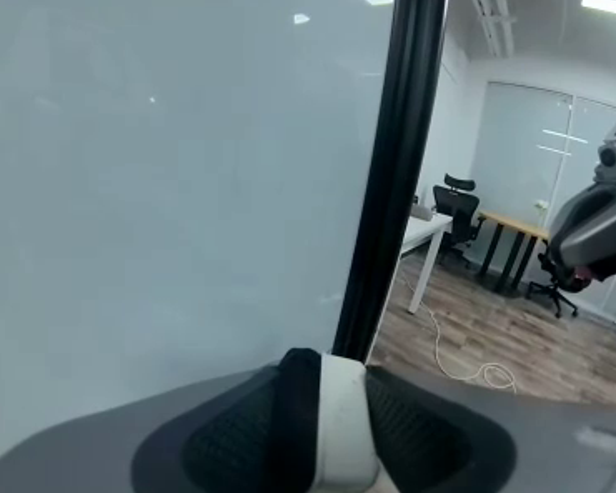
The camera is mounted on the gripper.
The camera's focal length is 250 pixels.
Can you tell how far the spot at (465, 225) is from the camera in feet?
7.8 feet
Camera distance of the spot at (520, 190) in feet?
7.3 feet
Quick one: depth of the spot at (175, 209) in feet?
0.2 feet
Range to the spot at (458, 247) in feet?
8.9 feet
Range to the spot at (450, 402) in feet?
0.2 feet
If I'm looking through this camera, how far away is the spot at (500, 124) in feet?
7.4 feet
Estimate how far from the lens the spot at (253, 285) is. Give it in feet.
0.3 feet
